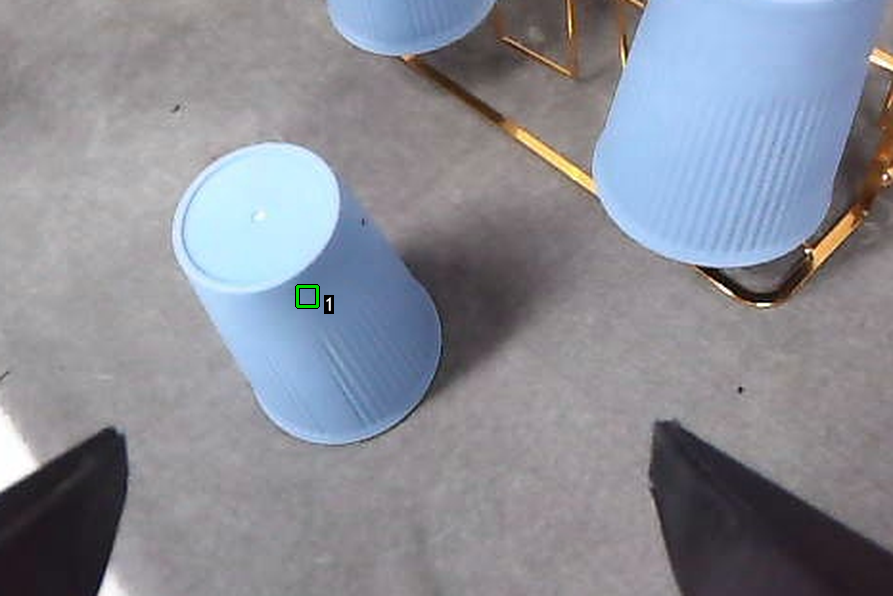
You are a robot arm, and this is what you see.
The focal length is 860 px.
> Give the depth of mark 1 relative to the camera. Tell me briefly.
About 10.3 inches.
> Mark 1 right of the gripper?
No.
